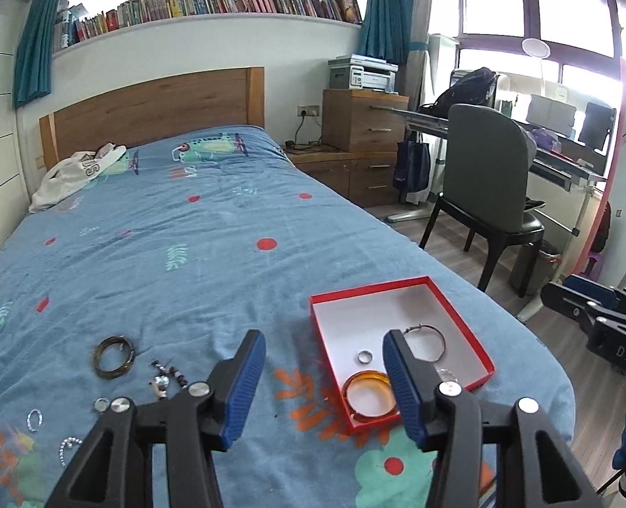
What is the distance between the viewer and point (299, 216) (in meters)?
0.727

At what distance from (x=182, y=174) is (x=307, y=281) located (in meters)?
0.887

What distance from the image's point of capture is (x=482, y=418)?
0.197ft

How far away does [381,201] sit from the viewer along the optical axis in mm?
2044

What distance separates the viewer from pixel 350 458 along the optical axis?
0.242m

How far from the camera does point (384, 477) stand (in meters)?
0.216

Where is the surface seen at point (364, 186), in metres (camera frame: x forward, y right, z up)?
(1.915, 0.359, 0.479)

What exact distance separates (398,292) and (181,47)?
186.7 centimetres

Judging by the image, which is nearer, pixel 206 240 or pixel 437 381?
pixel 437 381

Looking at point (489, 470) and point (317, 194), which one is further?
point (317, 194)

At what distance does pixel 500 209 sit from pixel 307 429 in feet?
3.248

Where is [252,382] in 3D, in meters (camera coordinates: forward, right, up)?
(0.098, -0.024, -0.050)

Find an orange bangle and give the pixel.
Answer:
(369, 396)

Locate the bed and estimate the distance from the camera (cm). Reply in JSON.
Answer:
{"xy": [191, 252], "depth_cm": 57.0}

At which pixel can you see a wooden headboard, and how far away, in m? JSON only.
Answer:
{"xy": [155, 107], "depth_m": 1.355}

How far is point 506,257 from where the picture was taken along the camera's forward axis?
4.928ft

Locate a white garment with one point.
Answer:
(73, 174)

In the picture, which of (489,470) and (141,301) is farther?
(141,301)

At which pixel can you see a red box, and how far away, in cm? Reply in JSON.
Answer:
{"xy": [456, 315], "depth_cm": 37.0}

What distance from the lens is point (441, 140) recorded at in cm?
165.6

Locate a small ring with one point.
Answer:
[365, 356]

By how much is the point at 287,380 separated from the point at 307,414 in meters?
0.052

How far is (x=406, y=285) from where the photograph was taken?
44.2cm
